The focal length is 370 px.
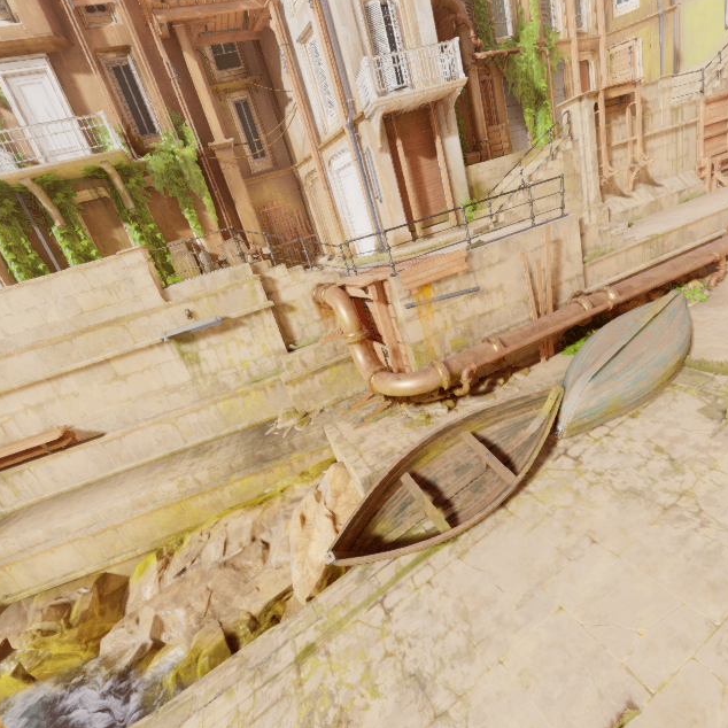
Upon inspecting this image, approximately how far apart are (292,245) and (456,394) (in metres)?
12.5

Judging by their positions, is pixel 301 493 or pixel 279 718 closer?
pixel 279 718

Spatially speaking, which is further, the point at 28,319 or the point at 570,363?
the point at 28,319

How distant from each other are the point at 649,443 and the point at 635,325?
2.68 metres

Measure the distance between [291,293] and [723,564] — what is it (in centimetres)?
1030

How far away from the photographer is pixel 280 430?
10.4 m

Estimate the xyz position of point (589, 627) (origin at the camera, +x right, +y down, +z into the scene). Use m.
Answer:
(2.92, 3.41, 4.76)

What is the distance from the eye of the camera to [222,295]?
10.3m

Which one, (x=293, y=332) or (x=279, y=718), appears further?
(x=293, y=332)

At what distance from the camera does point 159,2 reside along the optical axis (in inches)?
480

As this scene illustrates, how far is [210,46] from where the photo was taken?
15484mm

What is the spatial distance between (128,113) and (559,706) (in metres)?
19.6

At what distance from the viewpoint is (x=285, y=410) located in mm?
11082

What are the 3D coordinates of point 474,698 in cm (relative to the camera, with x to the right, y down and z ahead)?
(140, 423, 465)

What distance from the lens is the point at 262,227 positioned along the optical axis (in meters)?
17.1

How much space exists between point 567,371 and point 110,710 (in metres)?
12.3

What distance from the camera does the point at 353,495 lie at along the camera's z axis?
26.8 feet

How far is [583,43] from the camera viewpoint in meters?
18.3

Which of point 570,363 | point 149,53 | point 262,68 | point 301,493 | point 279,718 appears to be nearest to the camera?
point 279,718

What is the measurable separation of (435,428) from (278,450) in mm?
4272

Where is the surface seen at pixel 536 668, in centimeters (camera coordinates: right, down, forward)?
(218, 384, 464)

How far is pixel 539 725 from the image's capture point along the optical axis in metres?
4.20

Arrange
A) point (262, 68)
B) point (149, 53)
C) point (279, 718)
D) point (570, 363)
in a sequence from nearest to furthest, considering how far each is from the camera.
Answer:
1. point (279, 718)
2. point (570, 363)
3. point (149, 53)
4. point (262, 68)
